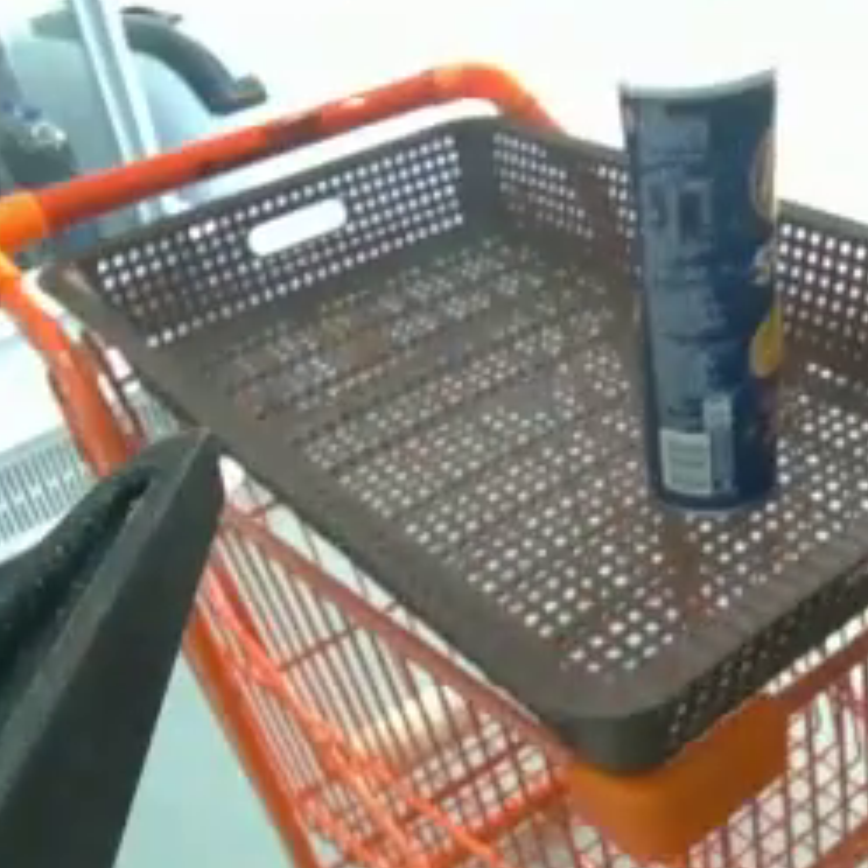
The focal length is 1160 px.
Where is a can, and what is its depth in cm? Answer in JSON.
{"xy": [701, 127], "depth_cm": 43.9}
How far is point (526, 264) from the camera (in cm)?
76.8
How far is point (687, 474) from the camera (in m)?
0.549
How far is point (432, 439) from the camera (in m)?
0.659
